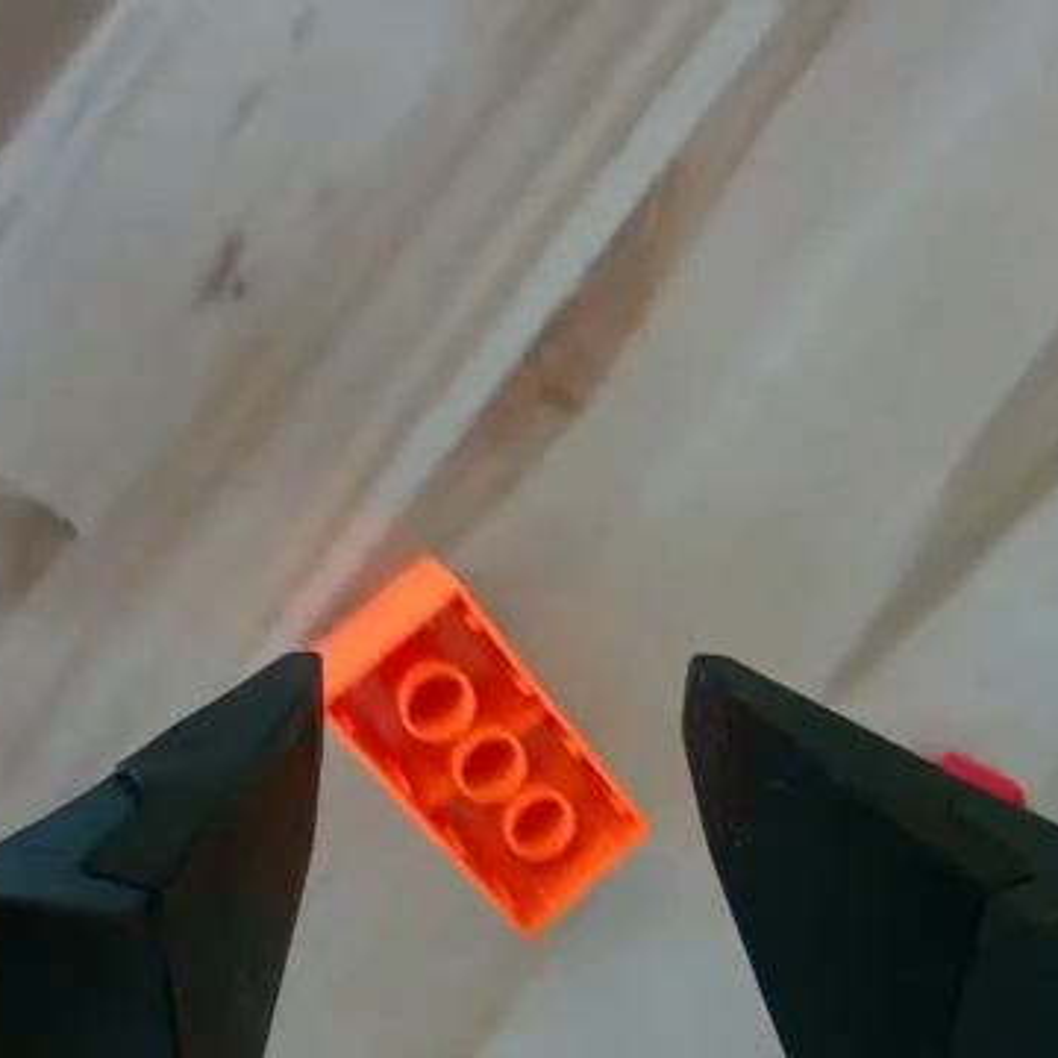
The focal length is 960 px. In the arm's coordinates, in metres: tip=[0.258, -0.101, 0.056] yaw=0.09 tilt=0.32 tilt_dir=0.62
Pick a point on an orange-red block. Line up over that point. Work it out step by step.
Orange-red block: at (448, 721)
Where the gripper would land: (400, 588)
Offset right in the picture ≈ 0.007 m
Offset up in the picture ≈ -0.023 m
Picture right, in the arm's axes = (cos(yaw), sin(yaw)) = (cos(0.09), sin(0.09)) = (0.996, 0.090)
Picture up, in the arm's axes = (-sin(yaw), cos(yaw)) = (-0.090, 0.996)
Move = offset right · picture right + offset up · picture up = 0.007 · (0.996, 0.090) + (-0.023) · (-0.090, 0.996) = (0.009, -0.022) m
Target = tip + move = (0.258, -0.101) + (0.009, -0.022) = (0.267, -0.123) m
Length of the move = √(0.009² + (-0.022)²) = 0.024 m
Lined up before moving (within 0.02 m)? 0.024 ≥ 0.02, so no
